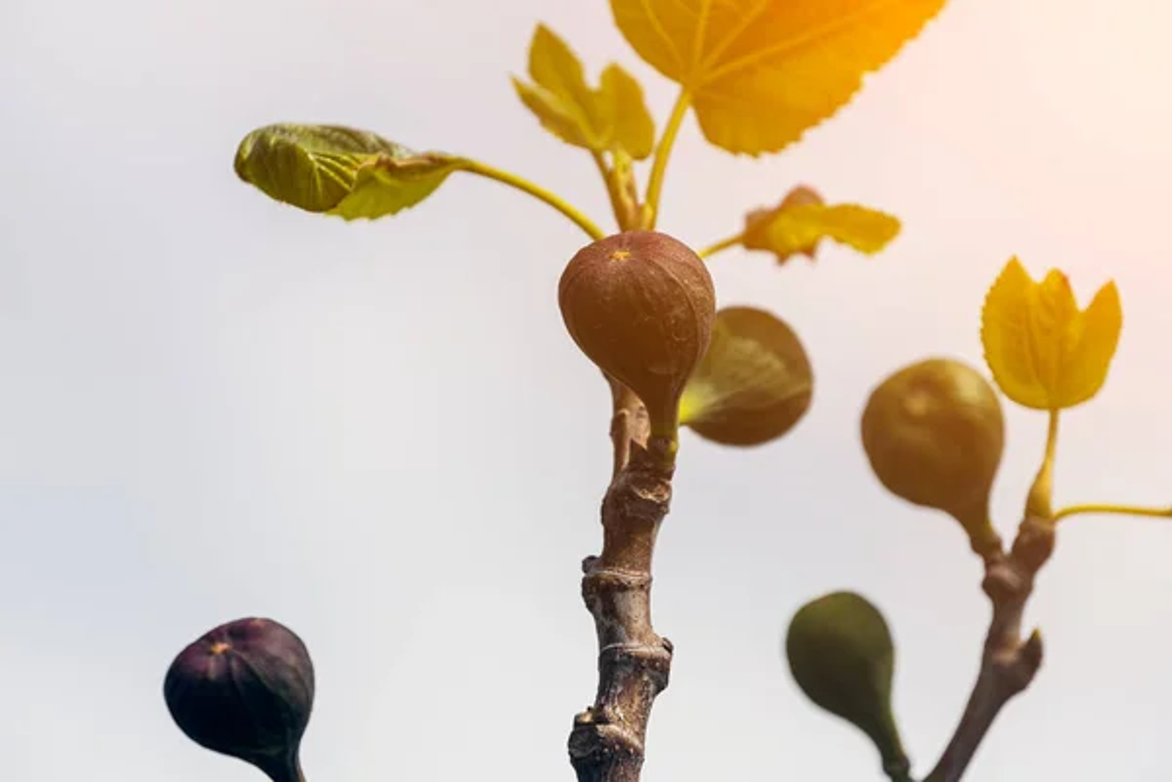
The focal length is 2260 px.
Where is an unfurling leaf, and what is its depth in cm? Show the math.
Location: (338, 169)
Edges: (237, 157), (446, 178)
Apparent span = √((446 − 237)² + (178 − 157)²) = 210 px
Physical span ≈ 5.6 cm
Depth = focal length × physical span / apparent span = 2260 × 5.6 / 210 = 60.3 cm
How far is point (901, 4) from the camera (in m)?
0.620
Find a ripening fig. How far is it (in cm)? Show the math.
Location: (641, 315)
Edges: (614, 235), (674, 436)
Apparent span = √((674 − 614)² + (436 − 235)²) = 210 px
Physical span ≈ 5.2 cm
Depth = focal length × physical span / apparent span = 2260 × 5.2 / 210 = 56.0 cm
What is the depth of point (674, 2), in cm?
63.5
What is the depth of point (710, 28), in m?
0.641
